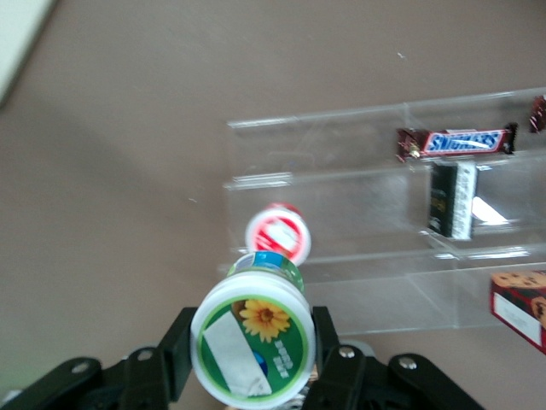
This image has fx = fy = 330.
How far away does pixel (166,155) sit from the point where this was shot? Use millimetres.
468 millimetres.
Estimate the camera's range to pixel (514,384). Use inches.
18.9 inches.
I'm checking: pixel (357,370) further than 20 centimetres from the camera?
No.
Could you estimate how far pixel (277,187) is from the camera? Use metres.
0.378 metres.
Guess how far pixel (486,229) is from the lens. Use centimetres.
44.5 centimetres.
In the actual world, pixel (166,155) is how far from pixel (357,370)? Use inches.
17.0 inches.
